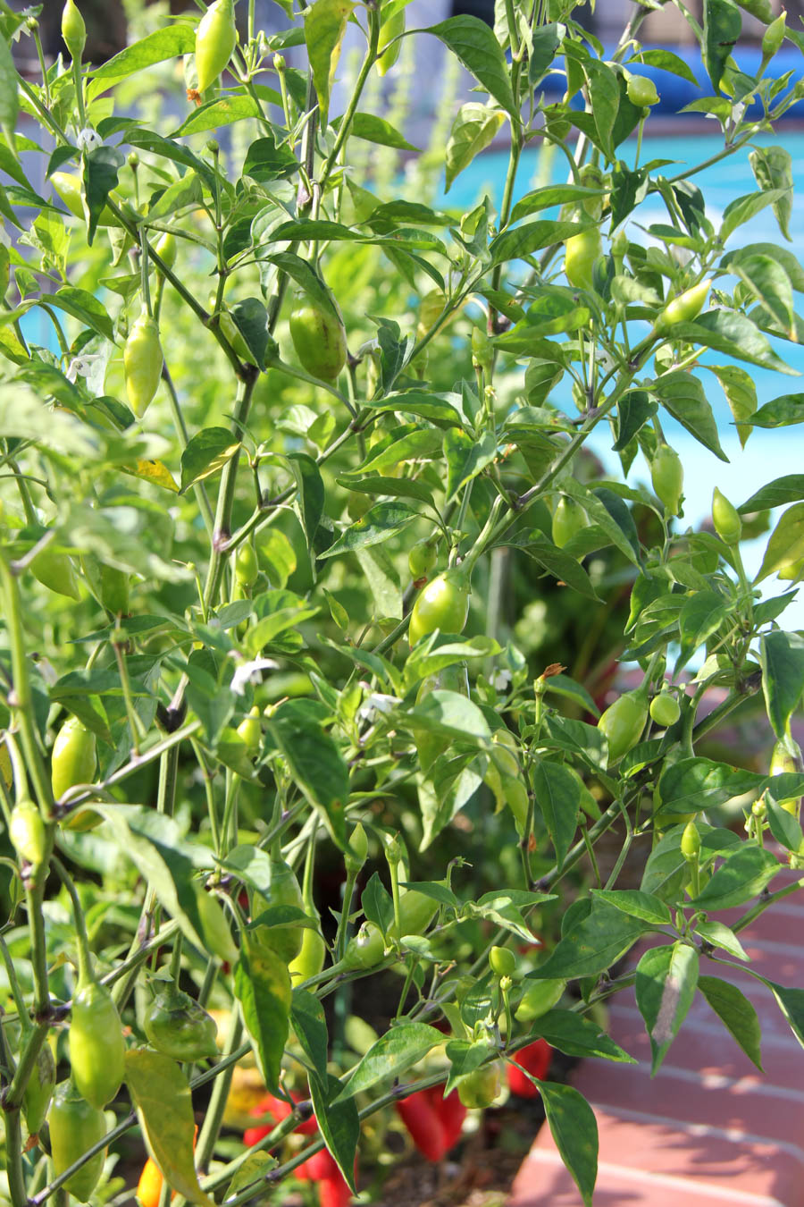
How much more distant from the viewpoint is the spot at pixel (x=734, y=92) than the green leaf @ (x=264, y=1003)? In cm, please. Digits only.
10.8

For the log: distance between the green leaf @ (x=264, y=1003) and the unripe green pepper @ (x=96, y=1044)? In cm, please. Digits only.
5.2

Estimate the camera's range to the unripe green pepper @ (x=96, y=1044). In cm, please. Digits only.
51.6

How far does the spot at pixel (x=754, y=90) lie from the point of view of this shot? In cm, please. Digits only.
63.5

